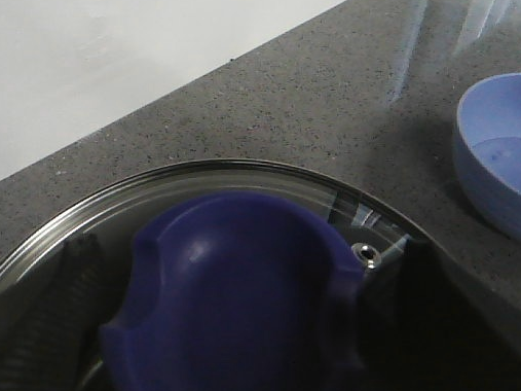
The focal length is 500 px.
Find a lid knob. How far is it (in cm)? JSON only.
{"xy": [234, 297], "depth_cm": 11.5}
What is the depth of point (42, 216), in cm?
36.0
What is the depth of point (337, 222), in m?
0.191
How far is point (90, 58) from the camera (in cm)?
38.0
